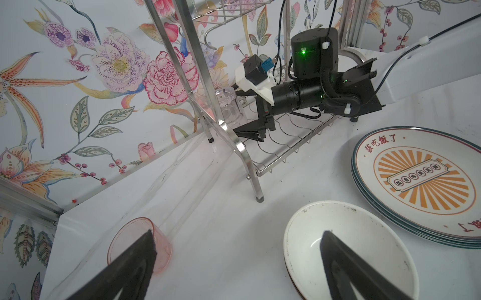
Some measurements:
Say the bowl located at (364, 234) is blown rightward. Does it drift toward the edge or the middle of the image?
The edge

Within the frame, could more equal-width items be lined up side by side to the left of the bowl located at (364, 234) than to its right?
Yes

